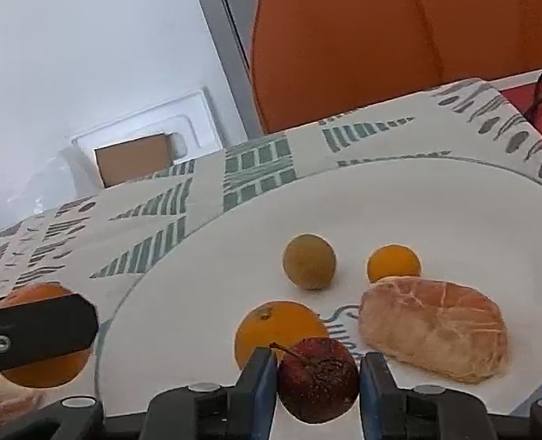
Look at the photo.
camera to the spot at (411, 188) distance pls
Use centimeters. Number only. 28.8
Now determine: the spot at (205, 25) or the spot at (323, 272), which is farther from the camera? spot at (205, 25)
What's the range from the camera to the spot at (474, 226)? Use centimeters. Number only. 25.3
